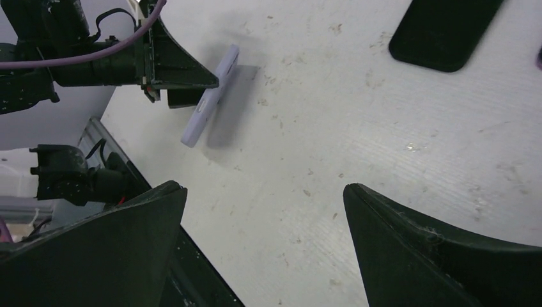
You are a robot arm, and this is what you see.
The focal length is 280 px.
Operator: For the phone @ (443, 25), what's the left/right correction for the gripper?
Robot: right by 18 cm
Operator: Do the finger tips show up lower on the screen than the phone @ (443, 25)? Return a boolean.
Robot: true
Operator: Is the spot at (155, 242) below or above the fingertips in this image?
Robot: below
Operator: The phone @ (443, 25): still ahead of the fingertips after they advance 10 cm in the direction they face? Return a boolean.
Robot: true
